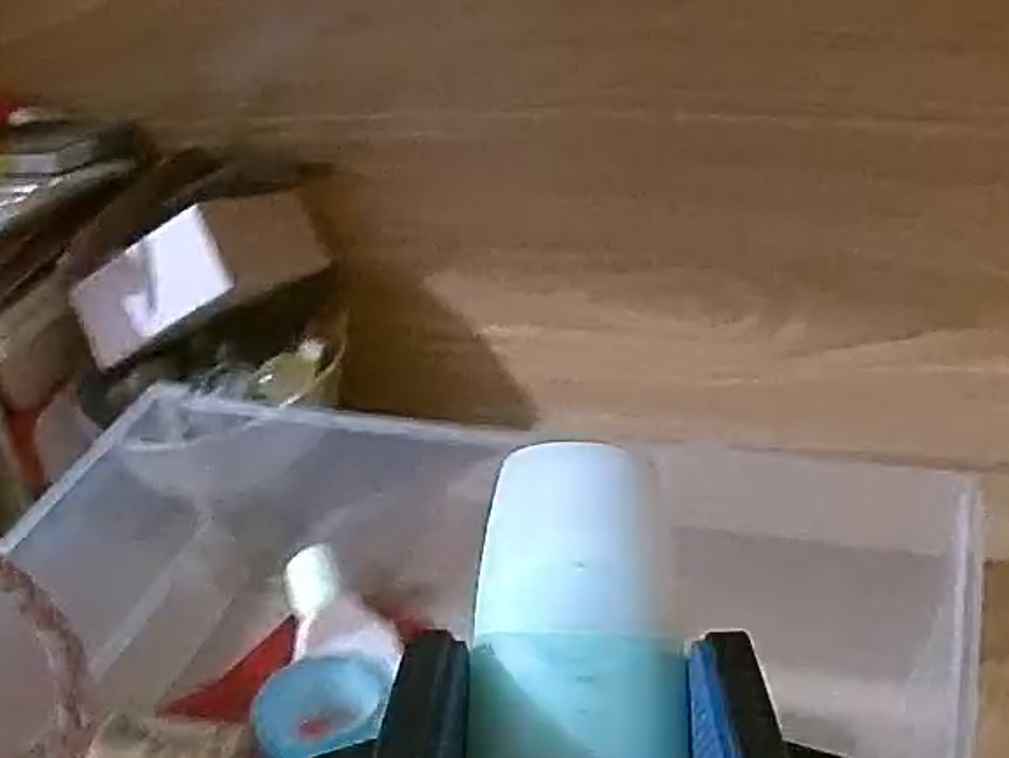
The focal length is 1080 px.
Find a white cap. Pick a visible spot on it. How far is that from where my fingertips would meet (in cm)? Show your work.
Where the fingertips would meet: at (575, 699), depth: about 12.9 cm
White cap: at (573, 544), depth: about 12.8 cm
Forward = object depth - fingertip depth = 12.8 - 12.9 = -0.1 cm
Right of the fingertips: about 0.0 cm
Down from the fingertips: about -2.0 cm
Total distance = sqrt(forward^2 + right^2 + down^2) = sqrt((-0.1)^2 + 0.0^2 + (-2.0)^2) = 2.0 cm
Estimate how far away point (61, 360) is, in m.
0.388
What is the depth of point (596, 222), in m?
0.384
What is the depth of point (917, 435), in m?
0.387
